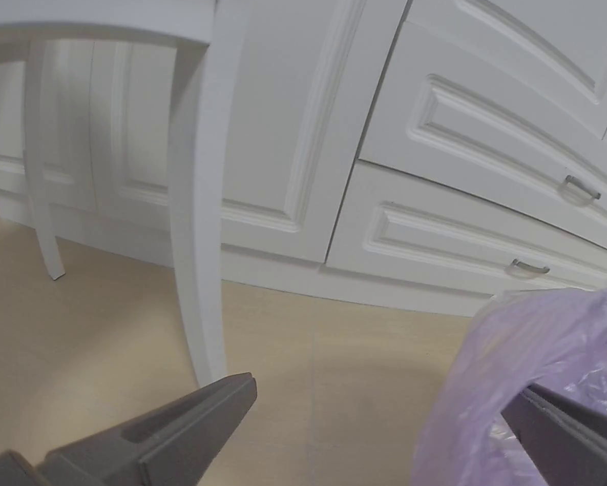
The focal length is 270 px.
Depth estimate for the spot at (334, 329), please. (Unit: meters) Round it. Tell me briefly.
The z-distance from the camera to the spot at (334, 329) is 0.43 m.

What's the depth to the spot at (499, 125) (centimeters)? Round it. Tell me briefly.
The z-distance from the camera to the spot at (499, 125) is 28 cm.

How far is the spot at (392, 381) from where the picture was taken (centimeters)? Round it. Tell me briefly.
The spot at (392, 381) appears at a camera distance of 35 cm.

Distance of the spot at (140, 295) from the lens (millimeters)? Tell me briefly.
In this image, the depth of the spot at (140, 295) is roughly 419 mm.

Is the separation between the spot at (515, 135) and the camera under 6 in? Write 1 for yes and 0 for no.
0

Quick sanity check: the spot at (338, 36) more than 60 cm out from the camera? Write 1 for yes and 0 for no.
0

